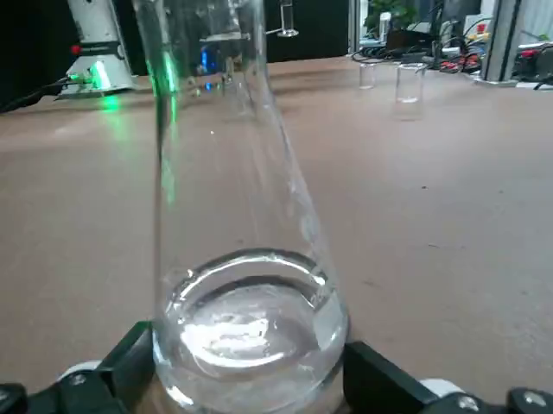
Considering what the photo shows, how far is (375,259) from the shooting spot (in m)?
0.20

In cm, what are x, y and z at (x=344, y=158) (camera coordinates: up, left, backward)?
(5.4, -7.2, -36.0)

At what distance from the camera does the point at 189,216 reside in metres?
0.27

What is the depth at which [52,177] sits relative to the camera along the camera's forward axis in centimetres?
38.1

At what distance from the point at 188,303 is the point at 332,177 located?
0.20 meters

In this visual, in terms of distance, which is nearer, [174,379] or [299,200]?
[174,379]

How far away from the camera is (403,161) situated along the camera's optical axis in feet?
1.11

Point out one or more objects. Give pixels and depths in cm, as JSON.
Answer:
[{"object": "conical flask", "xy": [246, 285], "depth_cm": 16.8}]

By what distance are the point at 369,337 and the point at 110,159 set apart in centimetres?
40.8

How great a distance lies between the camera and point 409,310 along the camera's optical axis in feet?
0.53

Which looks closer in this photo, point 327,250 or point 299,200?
point 327,250

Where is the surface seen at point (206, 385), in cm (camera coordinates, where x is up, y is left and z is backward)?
(-6.6, 2.7, -12.3)

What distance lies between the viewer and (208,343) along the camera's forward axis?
5.34 inches

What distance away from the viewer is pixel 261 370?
125 mm

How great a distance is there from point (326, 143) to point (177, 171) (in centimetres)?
18.2

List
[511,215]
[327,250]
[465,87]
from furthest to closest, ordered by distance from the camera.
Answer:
1. [465,87]
2. [511,215]
3. [327,250]

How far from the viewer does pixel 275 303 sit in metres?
0.16

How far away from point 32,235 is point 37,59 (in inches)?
40.64
